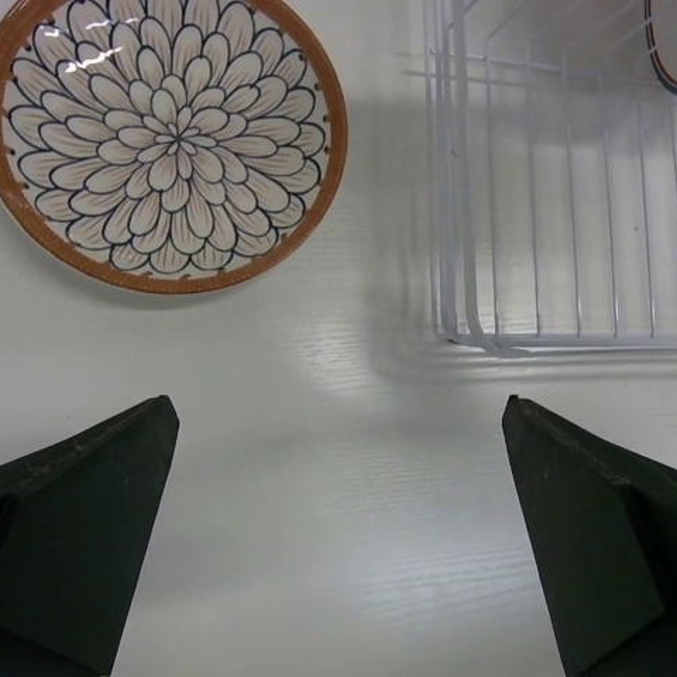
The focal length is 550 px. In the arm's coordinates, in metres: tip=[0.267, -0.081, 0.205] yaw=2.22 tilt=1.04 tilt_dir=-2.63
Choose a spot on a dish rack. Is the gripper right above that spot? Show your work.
Dish rack: at (612, 212)
Going straight down, the gripper lands at: (277, 419)
Gap right in the picture ≈ 0.245 m
Gap up in the picture ≈ 0.151 m
Picture right, in the arm's axes = (cos(yaw), sin(yaw)) = (cos(2.22), sin(2.22)) = (-0.605, 0.797)
Picture up, in the arm's axes = (-sin(yaw), cos(yaw)) = (-0.797, -0.605)
Move = gap right · picture right + gap up · picture up = 0.245 · (-0.605, 0.797) + 0.151 · (-0.797, -0.605) = (-0.269, 0.104) m
New position = tip + move = (0.267, -0.081) + (-0.269, 0.104) = (-0.002, 0.023) m
Distance to move = √((-0.269)² + 0.104²) = 0.288 m
Lined up (within 0.02 m)? 0.288 ≥ 0.02, so no
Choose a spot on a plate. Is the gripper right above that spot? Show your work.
Plate: at (164, 137)
Going straight down, the gripper lands at: (277, 419)
Gap right in the picture ≈ -0.073 m
Gap up in the picture ≈ 0.172 m
Picture right, in the arm's axes = (cos(yaw), sin(yaw)) = (cos(2.22), sin(2.22)) = (-0.605, 0.797)
Picture up, in the arm's axes = (-sin(yaw), cos(yaw)) = (-0.797, -0.605)
Move = gap right · picture right + gap up · picture up = -0.073 · (-0.605, 0.797) + 0.172 · (-0.797, -0.605) = (-0.093, -0.162) m
New position = tip + move = (0.267, -0.081) + (-0.093, -0.162) = (0.174, -0.243) m
Distance to move = √((-0.093)² + (-0.162)²) = 0.187 m
Lined up (within 0.02 m)? 0.187 ≥ 0.02, so no
